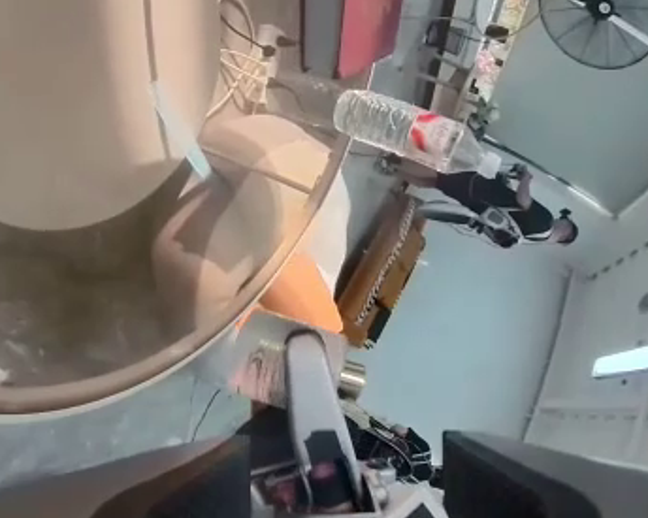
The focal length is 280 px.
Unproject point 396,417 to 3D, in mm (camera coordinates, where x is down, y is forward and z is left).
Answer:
(1661, 2653, -753)

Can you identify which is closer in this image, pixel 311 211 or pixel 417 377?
pixel 311 211

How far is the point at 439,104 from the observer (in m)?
1.829

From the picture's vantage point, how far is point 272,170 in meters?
0.545

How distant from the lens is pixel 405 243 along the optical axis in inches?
126.05

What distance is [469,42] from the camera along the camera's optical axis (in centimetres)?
201.3

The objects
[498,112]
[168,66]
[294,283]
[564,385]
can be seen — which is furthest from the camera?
[564,385]

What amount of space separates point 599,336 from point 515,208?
6.553 feet

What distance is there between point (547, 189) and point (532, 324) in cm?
163.7

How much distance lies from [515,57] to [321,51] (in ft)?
9.755

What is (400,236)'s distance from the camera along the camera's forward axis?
115.53 inches

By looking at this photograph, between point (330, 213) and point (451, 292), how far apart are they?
2.554m

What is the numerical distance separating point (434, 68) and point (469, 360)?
120.78 inches

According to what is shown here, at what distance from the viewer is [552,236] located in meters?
1.817

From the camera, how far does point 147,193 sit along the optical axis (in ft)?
1.505

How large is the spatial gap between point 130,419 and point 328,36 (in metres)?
1.260

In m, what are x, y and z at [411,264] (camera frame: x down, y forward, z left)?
(0.057, 3.251, -1.027)

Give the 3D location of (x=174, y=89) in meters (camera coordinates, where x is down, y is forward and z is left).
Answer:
(-0.278, 0.410, 0.243)

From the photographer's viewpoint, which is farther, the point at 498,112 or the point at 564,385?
the point at 564,385

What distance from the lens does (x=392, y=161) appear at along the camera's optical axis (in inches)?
89.24

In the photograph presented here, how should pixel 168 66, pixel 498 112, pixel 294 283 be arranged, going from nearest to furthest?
pixel 168 66 → pixel 294 283 → pixel 498 112

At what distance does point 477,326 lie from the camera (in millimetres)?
2969

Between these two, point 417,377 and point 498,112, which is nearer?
point 498,112
